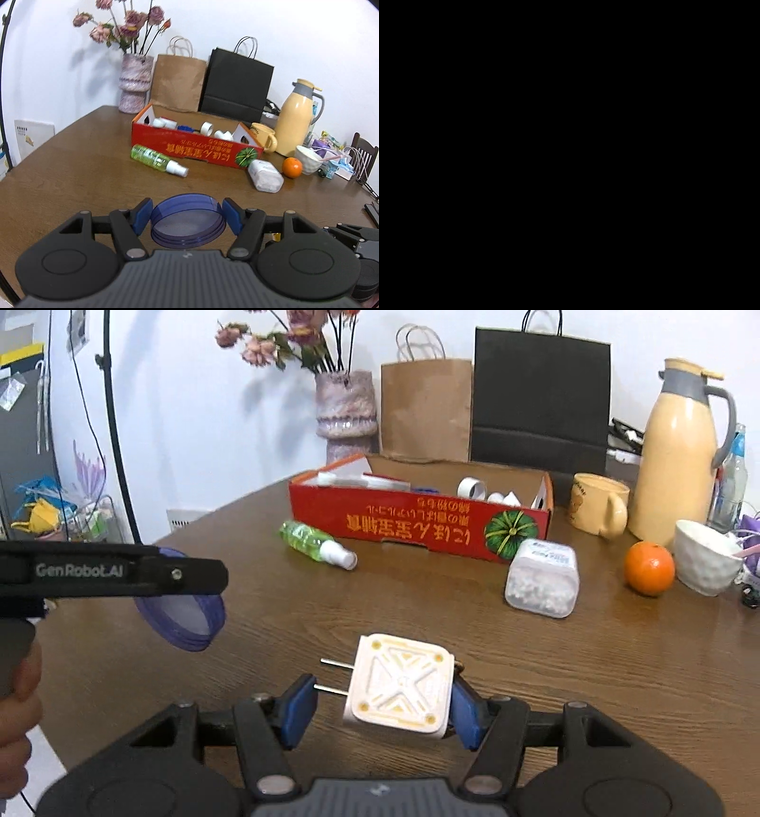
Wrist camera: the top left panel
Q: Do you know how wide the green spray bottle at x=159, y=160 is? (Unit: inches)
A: 1.3 inches.
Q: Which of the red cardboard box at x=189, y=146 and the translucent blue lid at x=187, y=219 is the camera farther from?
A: The red cardboard box.
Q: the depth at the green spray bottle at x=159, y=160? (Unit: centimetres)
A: 35.6 centimetres.
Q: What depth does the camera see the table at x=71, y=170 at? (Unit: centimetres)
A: 29.7 centimetres.
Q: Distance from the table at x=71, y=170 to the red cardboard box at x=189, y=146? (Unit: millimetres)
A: 270 millimetres.
